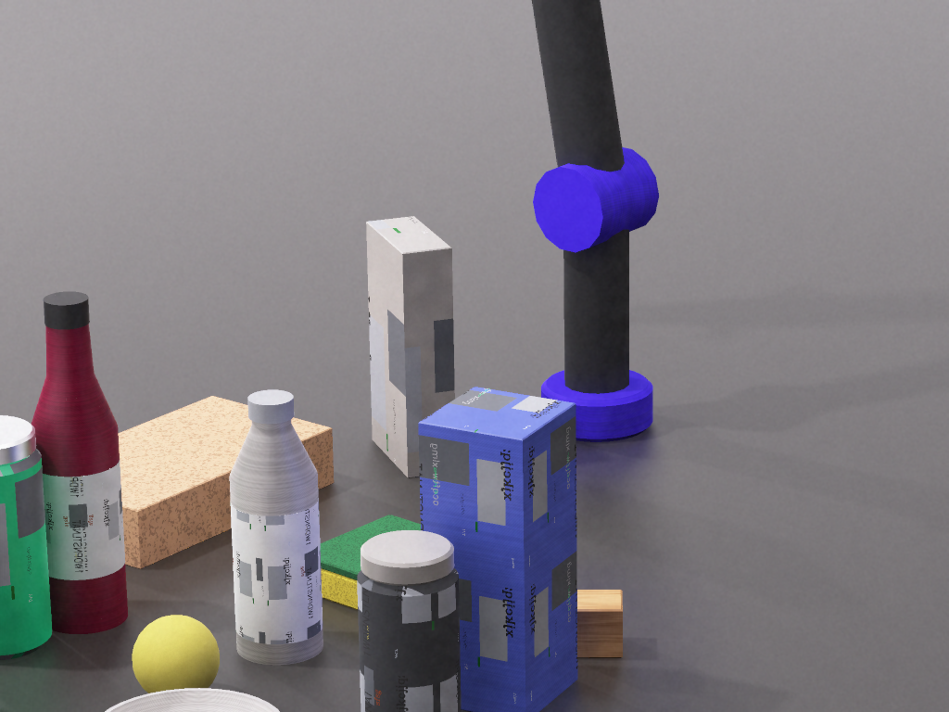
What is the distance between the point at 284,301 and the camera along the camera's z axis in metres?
2.953

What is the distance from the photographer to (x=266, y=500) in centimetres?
217.6

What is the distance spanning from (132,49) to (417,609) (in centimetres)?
192.3

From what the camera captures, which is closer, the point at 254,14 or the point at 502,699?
the point at 502,699

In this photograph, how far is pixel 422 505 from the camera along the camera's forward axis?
6.919 feet

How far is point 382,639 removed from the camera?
2.048 meters

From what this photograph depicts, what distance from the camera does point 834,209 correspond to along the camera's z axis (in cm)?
319.5

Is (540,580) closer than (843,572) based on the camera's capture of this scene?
Yes

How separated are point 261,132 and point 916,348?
94.3 cm

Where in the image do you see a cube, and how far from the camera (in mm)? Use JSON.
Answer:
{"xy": [600, 624], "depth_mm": 2207}

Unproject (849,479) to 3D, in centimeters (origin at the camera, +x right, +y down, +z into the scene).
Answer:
(28.4, 9.4, 251.9)

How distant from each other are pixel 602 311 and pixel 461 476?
0.520m

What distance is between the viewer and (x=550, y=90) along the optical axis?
2551 mm

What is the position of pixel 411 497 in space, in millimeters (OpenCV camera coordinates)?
(-48, 106, 2499)

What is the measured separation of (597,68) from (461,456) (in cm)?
54.6

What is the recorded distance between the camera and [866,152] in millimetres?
3387

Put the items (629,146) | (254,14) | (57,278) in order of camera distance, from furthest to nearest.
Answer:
(254,14), (629,146), (57,278)

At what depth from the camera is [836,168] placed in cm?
333.3
